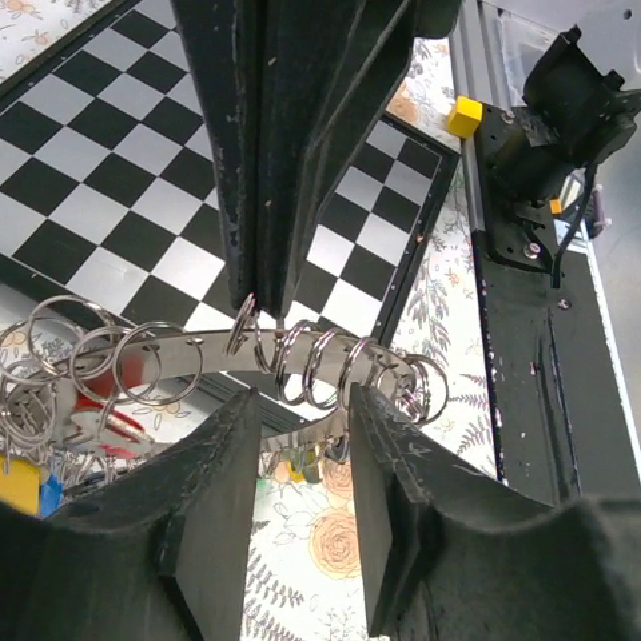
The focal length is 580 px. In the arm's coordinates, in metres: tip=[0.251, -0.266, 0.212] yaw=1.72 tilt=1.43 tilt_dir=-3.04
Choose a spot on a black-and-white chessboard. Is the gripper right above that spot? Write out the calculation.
Black-and-white chessboard: at (59, 186)
Where the gripper would land: (196, 544)
Error right in the picture ≈ -0.113 m
Error up in the picture ≈ 0.206 m
Picture right, in the arm's axes = (cos(yaw), sin(yaw)) = (cos(1.72), sin(1.72)) = (-0.149, 0.989)
Picture up, in the arm's axes = (-sin(yaw), cos(yaw)) = (-0.989, -0.149)
Move = error right × picture right + error up × picture up = -0.113 × (-0.149, 0.989) + 0.206 × (-0.989, -0.149) = (-0.187, -0.142) m
Target = tip + move = (0.251, -0.266) + (-0.187, -0.142) = (0.064, -0.408) m
Length of the move = √((-0.187)² + (-0.142)²) = 0.235 m
Lined up (within 0.02 m)? 0.235 ≥ 0.02, so no
